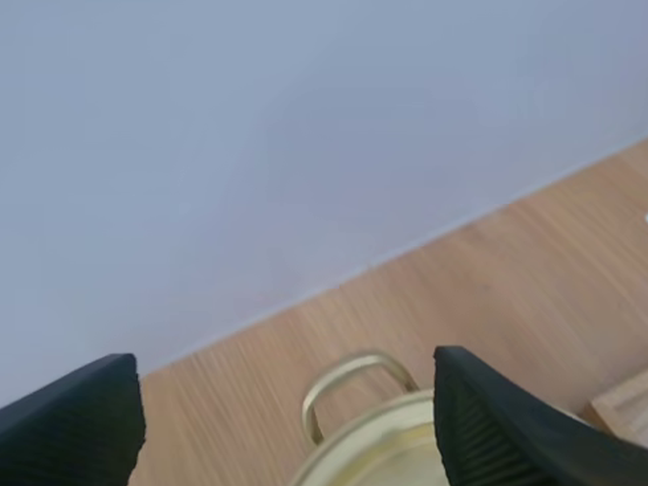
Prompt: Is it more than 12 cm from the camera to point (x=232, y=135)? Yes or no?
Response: yes

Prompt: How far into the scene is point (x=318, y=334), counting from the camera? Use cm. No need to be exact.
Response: 34 cm

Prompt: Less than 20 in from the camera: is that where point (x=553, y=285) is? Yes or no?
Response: yes

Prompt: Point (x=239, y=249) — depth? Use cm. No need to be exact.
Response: 30 cm

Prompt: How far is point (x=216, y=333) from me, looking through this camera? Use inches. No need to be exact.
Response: 14 in

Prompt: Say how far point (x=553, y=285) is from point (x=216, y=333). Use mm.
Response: 225 mm

